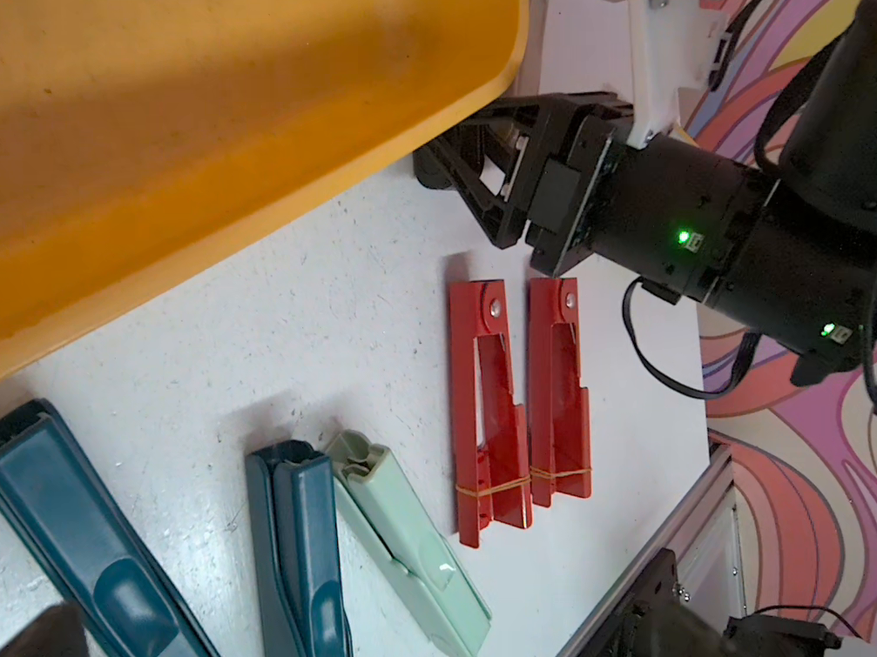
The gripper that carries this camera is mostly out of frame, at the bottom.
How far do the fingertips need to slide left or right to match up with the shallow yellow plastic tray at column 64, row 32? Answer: Something like 3.9 inches to the left.
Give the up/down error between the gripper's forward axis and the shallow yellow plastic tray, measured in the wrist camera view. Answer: Moving 3.0 inches up aligns it.
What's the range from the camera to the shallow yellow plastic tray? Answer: Looks like 7.8 inches.
